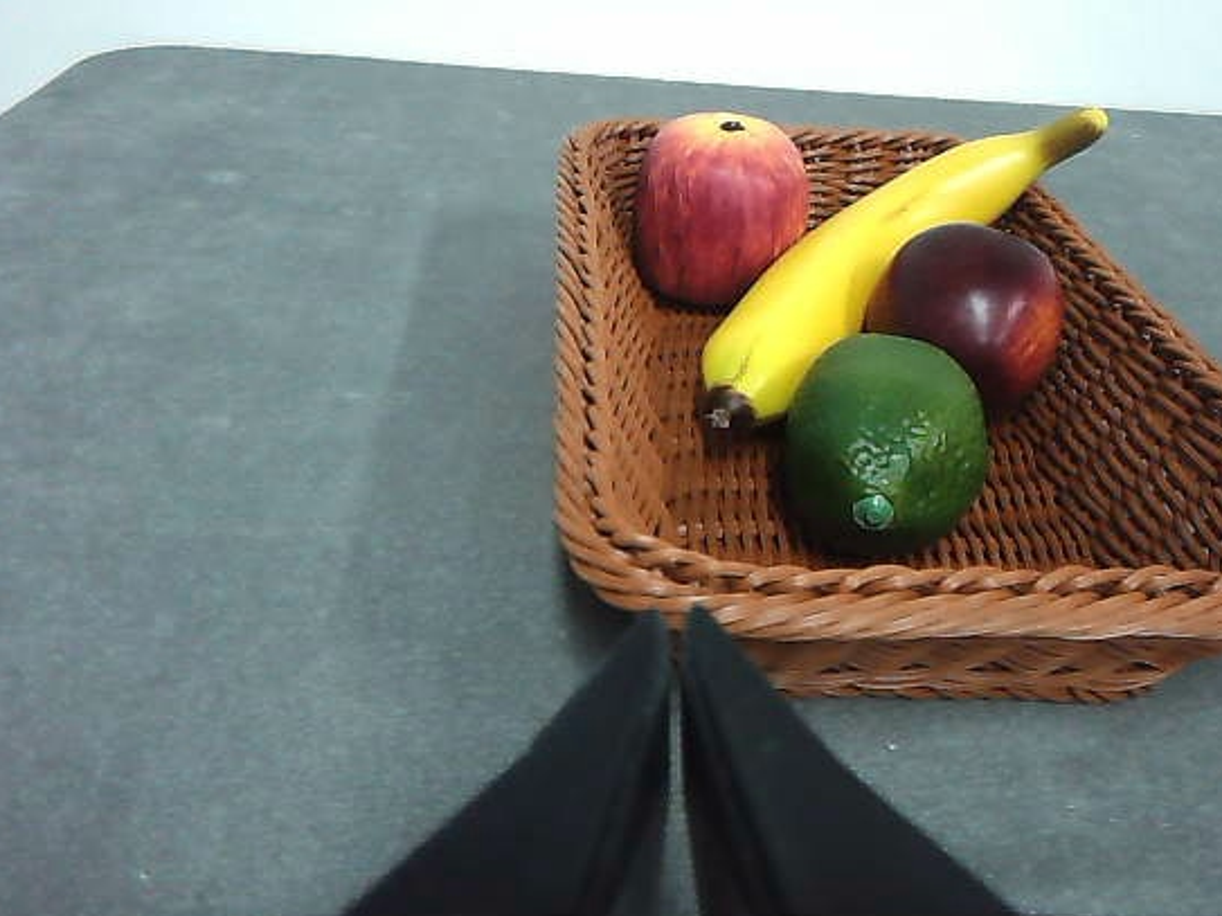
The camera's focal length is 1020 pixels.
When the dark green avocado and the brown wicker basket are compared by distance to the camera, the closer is the brown wicker basket.
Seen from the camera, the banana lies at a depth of 37.2 centimeters.
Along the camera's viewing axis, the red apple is 37.4 centimeters out.
